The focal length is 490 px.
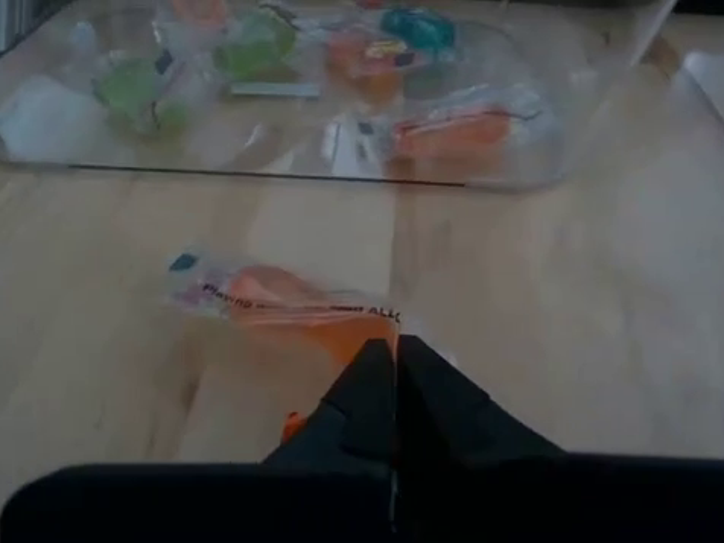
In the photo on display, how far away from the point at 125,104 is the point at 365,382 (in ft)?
0.593

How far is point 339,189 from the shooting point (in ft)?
0.577

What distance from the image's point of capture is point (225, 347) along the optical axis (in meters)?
0.130

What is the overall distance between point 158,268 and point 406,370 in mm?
93

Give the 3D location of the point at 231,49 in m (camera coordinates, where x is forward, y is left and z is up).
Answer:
(0.229, 0.062, 0.105)

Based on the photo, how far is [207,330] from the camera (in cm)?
13.3

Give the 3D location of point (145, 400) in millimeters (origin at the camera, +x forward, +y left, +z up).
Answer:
(118, 54, -32)

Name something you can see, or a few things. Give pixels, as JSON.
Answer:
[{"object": "orange-and-clear wrapper", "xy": [283, 298]}]

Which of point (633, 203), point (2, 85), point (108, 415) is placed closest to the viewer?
point (108, 415)

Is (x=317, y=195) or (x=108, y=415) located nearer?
(x=108, y=415)

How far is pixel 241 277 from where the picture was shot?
0.471 ft

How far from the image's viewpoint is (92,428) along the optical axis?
11.3 cm

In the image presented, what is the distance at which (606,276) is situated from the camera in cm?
15.6

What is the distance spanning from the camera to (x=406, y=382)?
8.3cm

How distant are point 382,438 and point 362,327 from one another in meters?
0.071

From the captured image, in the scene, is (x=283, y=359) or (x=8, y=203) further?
(x=8, y=203)

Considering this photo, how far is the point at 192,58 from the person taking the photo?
0.755 ft

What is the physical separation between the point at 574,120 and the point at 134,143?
0.181 meters
